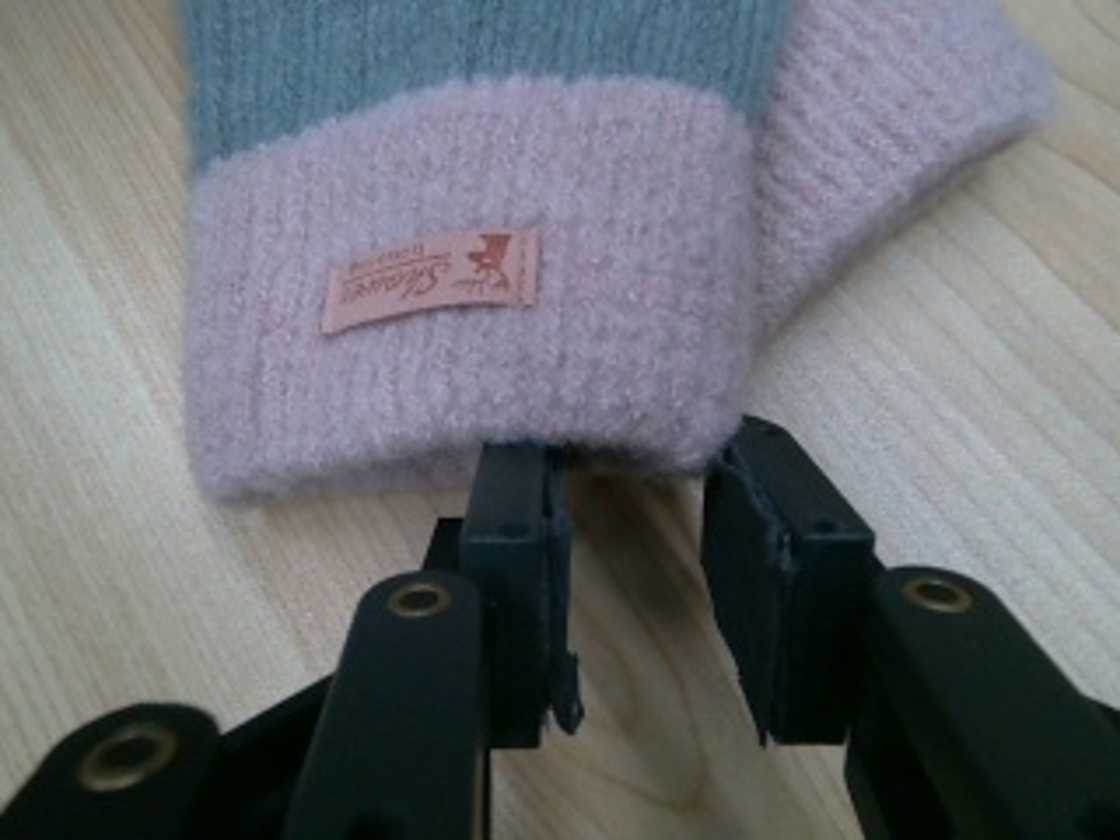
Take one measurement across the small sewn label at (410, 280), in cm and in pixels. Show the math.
Actual size ≈ 2.9 cm
Edges: (328, 293), (536, 262)
Apparent size = √((536 - 328)² + (293 - 262)²) = 210 px
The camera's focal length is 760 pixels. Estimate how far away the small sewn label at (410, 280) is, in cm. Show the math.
Distance = focal length · actual size / apparent size = 760 · 2.9 / 210 = 10.5 cm
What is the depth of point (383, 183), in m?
0.106
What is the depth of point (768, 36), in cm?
10.9
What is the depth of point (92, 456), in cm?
12.0
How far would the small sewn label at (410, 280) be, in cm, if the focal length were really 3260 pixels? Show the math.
Distance = focal length · actual size / apparent size = 3260 · 2.9 / 210 = 45.0 cm
